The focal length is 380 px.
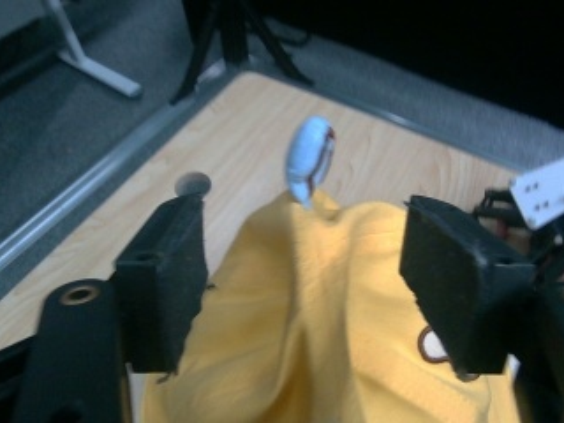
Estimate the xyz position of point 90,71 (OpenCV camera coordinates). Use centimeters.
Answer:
(-80.8, -59.3, 157.3)

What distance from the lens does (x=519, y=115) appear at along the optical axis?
4.547 feet

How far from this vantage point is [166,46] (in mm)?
1743

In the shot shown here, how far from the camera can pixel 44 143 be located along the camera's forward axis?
1390 millimetres

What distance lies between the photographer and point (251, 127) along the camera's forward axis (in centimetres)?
58.1

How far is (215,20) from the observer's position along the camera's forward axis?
1300 millimetres

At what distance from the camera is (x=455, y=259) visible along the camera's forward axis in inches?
3.16

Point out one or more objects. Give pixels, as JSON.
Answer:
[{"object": "yellow hat", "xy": [319, 351]}]

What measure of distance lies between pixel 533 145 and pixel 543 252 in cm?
116.5

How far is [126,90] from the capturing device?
4.941 ft

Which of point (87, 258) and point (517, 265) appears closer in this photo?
point (517, 265)

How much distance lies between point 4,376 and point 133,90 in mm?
1628

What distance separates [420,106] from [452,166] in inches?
39.46

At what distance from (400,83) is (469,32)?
30.7cm

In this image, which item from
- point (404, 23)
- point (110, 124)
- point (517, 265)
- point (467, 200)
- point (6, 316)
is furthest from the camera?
point (110, 124)

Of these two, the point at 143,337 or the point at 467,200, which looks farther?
the point at 467,200

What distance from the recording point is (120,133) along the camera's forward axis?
1422 millimetres

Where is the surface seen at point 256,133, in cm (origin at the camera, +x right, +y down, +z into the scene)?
(-3.9, -11.8, 57.5)
